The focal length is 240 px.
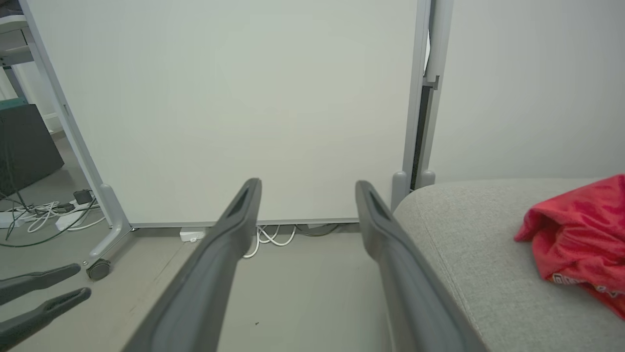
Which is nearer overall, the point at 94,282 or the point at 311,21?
the point at 311,21

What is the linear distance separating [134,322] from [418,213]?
2.389 ft

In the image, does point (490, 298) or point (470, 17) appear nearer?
point (490, 298)

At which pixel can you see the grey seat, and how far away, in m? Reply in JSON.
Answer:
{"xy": [464, 254], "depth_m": 0.277}

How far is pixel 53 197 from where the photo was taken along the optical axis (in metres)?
1.33

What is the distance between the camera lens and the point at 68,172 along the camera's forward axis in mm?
1669

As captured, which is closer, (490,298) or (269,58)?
(490,298)

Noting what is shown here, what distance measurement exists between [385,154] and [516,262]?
46.4 cm

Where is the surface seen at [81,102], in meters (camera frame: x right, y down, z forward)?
(-0.658, -0.210, 0.667)

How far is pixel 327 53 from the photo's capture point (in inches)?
22.58

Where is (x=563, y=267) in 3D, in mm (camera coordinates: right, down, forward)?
(223, 81, 197)

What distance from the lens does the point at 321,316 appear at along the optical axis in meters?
0.58

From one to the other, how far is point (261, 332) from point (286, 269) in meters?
0.19

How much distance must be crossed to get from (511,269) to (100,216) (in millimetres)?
1438

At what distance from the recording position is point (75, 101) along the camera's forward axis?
665 millimetres

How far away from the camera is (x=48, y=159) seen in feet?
5.44

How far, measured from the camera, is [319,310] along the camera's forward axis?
596 millimetres

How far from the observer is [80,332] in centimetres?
57.6
